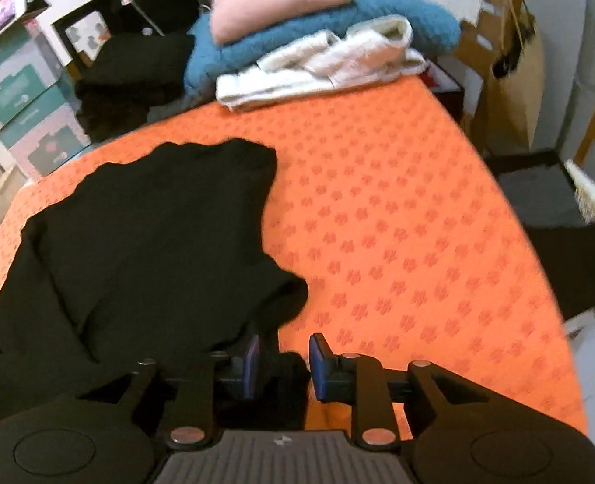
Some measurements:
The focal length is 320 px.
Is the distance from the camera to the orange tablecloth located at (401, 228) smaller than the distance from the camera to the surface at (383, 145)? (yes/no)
Yes
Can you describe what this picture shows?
A black gripper is in front of a crumpled black piece of fabric on an orange paw-print cloth, with folded textiles piled at the back and a brown paper bag to the right.
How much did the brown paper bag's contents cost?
The photo can't tell me that
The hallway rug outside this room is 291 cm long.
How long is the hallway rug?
The hallway rug is 291 cm long.
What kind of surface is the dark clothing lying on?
An orange cloth with a paw-print pattern
